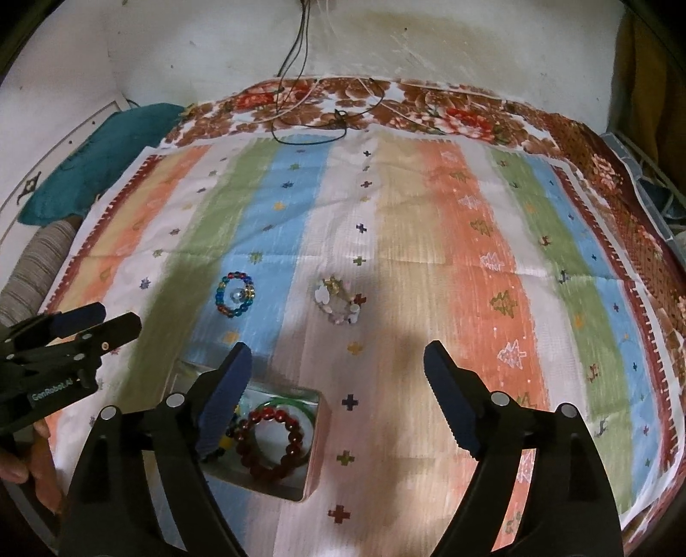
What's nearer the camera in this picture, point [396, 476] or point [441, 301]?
It looks like point [396, 476] is nearer.
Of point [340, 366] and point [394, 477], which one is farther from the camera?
point [340, 366]
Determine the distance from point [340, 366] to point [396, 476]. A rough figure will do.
Roughly 13 centimeters.
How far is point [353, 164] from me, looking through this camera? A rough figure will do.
That's 48 centimeters.
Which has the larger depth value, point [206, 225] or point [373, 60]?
The more distant is point [373, 60].
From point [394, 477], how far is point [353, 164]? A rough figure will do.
The distance is about 50 centimeters.
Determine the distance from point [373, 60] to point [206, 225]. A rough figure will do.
Just about 74 centimeters.
